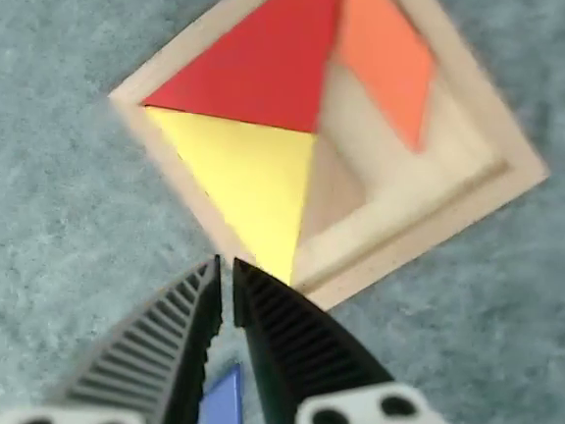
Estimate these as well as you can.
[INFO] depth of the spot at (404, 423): 0.071 meters
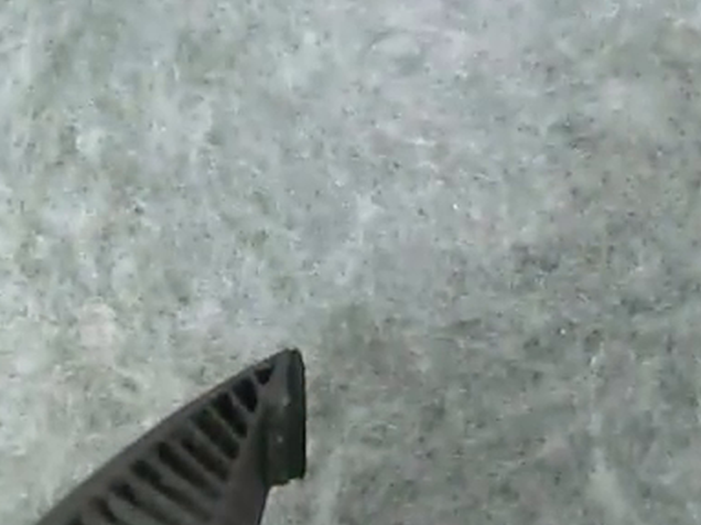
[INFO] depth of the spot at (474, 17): 0.170 meters
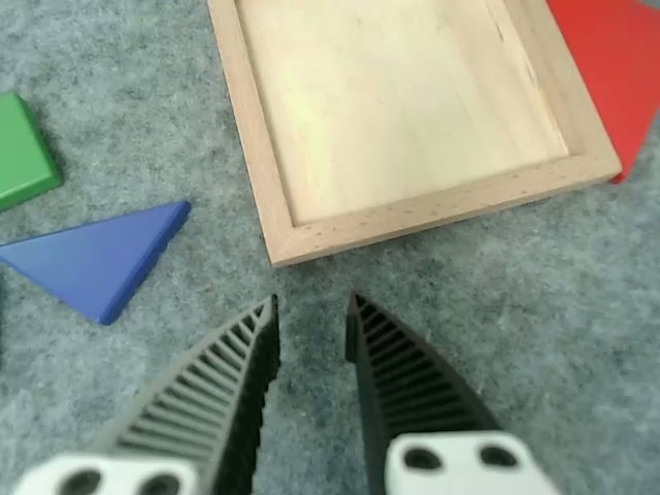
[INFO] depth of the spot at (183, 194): 0.165 meters
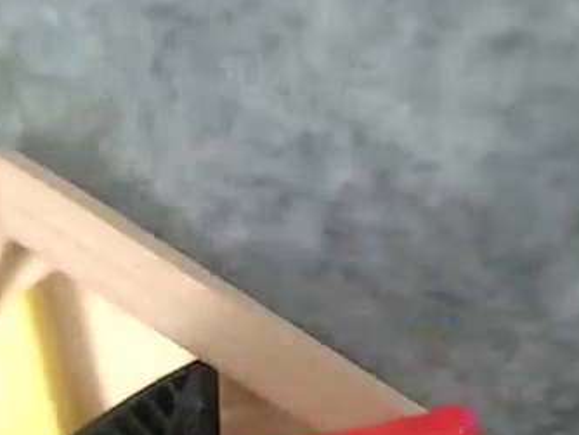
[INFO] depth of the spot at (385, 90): 0.122 meters
